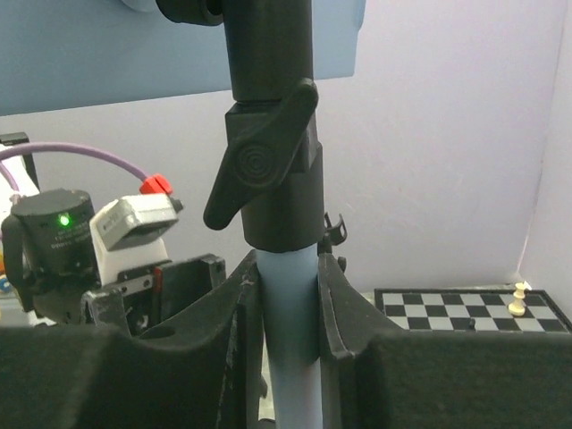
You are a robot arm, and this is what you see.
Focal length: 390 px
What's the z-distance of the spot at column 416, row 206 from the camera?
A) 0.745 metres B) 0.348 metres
A

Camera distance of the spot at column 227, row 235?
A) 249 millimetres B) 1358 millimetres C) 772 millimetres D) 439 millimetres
C

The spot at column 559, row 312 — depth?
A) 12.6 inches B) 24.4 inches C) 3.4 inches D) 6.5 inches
B

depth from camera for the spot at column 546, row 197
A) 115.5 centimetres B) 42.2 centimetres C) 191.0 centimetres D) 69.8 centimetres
D

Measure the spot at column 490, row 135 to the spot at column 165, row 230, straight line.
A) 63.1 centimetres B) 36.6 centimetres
A

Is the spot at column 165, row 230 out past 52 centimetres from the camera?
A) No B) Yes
A

